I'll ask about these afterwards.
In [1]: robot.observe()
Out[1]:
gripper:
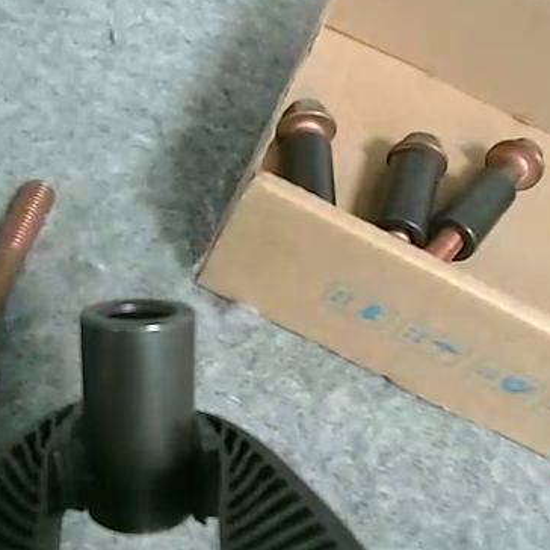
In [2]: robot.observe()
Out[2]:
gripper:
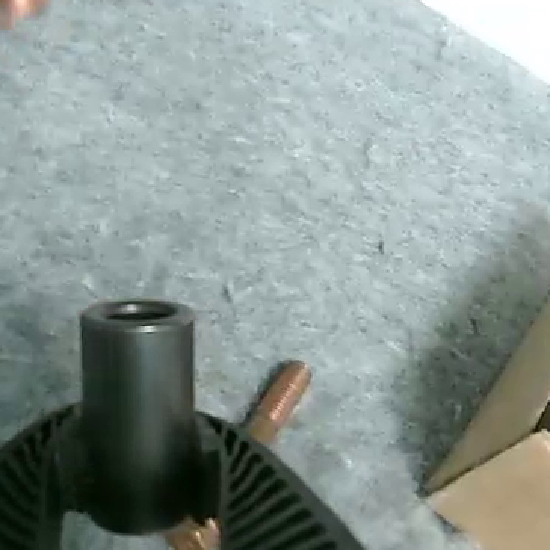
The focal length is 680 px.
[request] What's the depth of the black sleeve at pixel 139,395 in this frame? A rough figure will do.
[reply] approx. 110 mm
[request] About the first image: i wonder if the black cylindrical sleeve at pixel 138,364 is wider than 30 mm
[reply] no
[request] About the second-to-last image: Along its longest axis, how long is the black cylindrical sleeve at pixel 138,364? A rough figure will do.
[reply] approx. 40 mm
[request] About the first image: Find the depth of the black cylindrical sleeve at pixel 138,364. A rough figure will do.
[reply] approx. 109 mm
